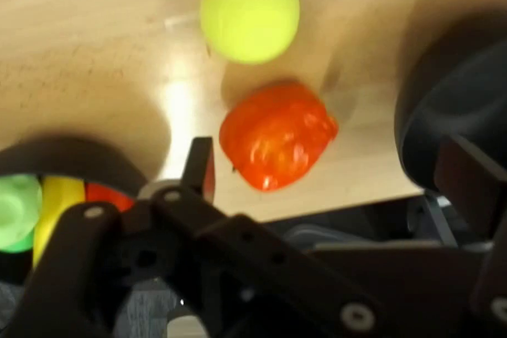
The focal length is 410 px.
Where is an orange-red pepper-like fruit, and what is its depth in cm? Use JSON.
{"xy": [278, 129], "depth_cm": 27.6}
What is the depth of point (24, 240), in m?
0.33
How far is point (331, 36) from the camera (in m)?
0.30
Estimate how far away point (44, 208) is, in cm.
30.9
